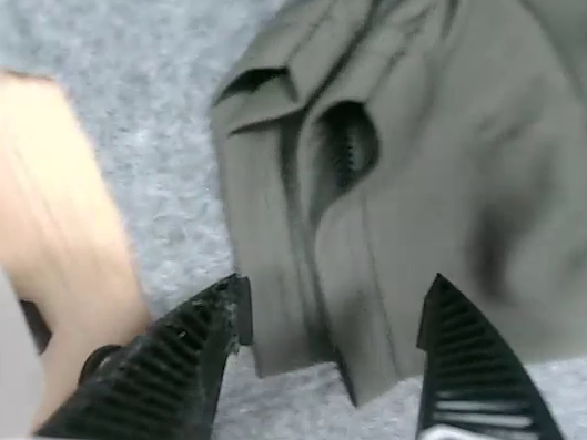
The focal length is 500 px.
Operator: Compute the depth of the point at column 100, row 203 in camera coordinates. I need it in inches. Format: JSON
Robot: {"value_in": 5.4}
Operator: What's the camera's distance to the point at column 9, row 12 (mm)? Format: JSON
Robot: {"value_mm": 113}
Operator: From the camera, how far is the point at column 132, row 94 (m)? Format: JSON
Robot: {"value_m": 0.125}
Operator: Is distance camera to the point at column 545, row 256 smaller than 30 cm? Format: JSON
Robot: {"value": true}
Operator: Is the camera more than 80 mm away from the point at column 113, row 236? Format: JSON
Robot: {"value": true}
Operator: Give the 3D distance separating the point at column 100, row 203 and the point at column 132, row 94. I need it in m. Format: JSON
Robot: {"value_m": 0.032}
